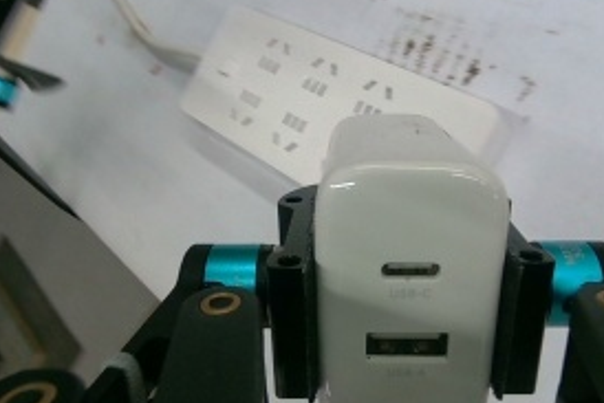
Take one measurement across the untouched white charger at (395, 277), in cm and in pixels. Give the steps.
True size ~ 3.0 cm
Endpoints: (318, 277), (499, 277)
Apparent size = 499 - 318 = 181 px
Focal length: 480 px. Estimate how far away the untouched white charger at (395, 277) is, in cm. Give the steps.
Distance from the camera = focal length * true size / apparent size = 480 * 3.0 / 181 = 8.0 cm
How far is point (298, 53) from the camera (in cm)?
30.6
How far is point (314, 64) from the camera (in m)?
0.298
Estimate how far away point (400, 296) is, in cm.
8.1
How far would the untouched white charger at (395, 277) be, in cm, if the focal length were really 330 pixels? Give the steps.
Distance from the camera = focal length * true size / apparent size = 330 * 3.0 / 181 = 5.5 cm
